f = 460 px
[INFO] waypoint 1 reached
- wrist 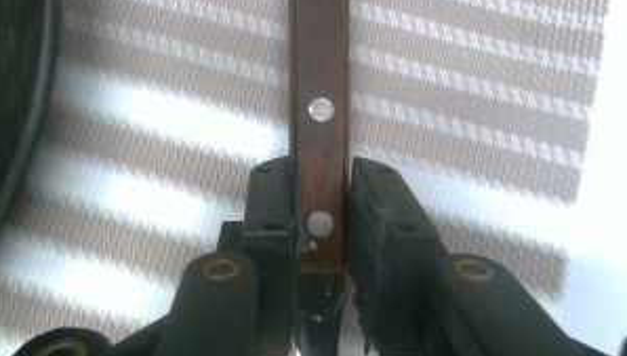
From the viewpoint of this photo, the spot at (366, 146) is 0.12 metres away.
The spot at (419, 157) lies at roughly 0.12 metres from the camera.
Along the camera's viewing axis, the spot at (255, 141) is 0.11 metres out.
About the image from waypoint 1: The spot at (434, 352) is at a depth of 0.07 metres.
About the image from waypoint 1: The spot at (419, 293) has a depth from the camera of 0.08 metres.
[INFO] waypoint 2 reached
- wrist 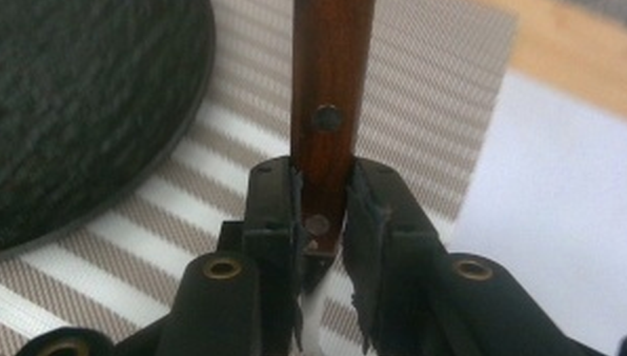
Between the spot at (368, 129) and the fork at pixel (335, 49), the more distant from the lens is the spot at (368, 129).
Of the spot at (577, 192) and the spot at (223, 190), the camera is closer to the spot at (223, 190).
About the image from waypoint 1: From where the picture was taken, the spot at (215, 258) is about 0.07 metres away.
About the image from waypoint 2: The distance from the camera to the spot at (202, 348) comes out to 0.05 metres.
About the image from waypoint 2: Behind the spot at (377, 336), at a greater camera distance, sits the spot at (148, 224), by 0.11 metres.
